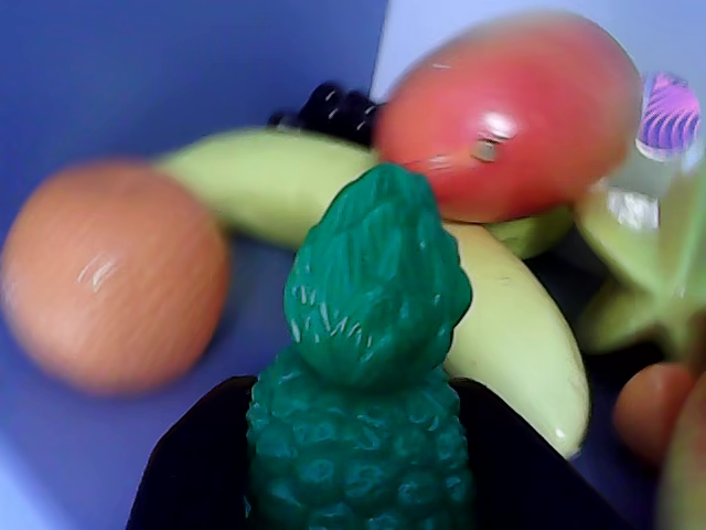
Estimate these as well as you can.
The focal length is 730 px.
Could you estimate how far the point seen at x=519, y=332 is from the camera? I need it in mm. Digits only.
170
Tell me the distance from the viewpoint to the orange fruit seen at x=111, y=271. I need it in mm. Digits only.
142
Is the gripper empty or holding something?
holding something
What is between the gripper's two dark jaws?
a green, bumpy toy fruit
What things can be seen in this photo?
A green bumpy toy, a round orange fruit, a red mango-like fruit, a pale yellow-green curved fruit, a star-shaped green fruit, some shiny black round things, a small orange-brown object, a purple striped patch and dark gripper jaws.
